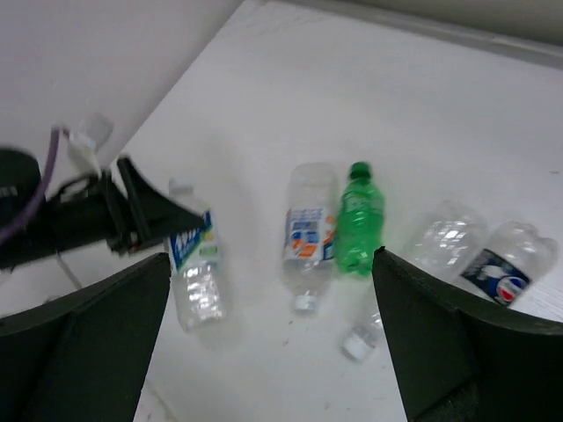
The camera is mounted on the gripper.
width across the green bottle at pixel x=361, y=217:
2.1 inches.
